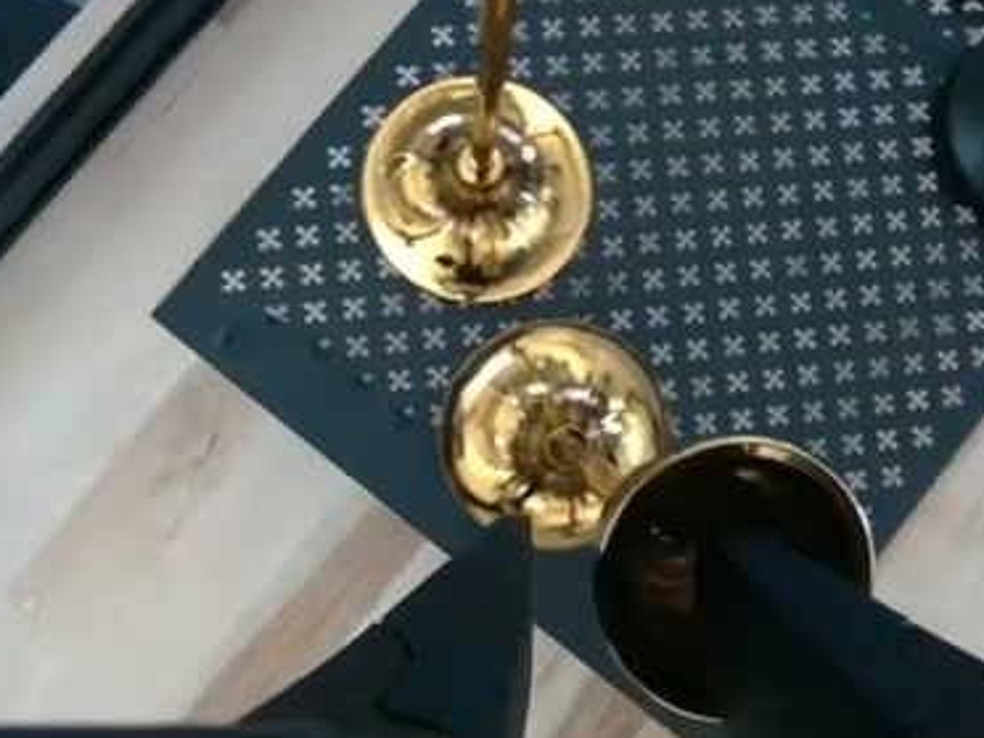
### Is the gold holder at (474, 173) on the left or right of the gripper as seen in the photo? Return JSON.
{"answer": "left"}

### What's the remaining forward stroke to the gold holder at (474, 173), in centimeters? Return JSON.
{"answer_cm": 14.3}

